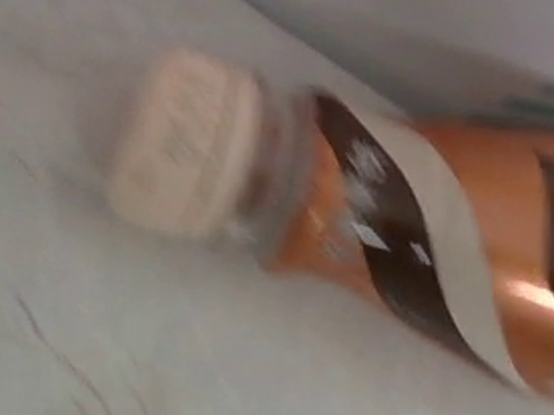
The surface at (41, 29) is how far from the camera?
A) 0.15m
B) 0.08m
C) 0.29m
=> A
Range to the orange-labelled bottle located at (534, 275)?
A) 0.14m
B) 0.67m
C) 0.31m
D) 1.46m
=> A
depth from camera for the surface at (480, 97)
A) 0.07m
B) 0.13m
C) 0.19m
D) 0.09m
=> C
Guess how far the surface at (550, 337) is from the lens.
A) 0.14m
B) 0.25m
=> A
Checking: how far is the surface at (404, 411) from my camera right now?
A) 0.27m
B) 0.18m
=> B
